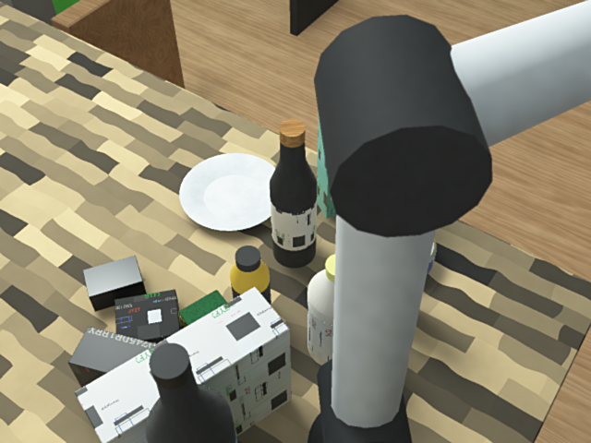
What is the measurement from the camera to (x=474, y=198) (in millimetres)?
363

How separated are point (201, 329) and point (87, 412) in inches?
5.15

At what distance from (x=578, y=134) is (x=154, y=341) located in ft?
6.220

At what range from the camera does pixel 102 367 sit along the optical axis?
75.2cm

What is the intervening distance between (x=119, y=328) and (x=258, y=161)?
0.341 m

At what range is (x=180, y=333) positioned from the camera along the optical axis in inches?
26.71

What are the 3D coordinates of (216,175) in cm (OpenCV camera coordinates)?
(-12.0, -7.0, 103.4)

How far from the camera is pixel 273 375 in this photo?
730 millimetres

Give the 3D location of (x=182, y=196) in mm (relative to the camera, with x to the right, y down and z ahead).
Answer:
(-166, -37, 994)

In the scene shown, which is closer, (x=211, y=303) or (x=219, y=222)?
(x=211, y=303)

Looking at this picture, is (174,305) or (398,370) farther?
(174,305)

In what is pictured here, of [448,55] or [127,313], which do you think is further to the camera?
[127,313]

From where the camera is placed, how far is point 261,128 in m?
1.111

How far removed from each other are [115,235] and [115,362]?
0.259 meters

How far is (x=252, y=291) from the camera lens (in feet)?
2.330

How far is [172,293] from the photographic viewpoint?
87.3 centimetres

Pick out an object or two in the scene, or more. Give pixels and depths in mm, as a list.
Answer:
- block [114,282]: 874 mm
- bottle [293,199]: 822 mm
- box [148,316]: 851 mm
- plate [228,192]: 1015 mm

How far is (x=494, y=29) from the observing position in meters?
2.685
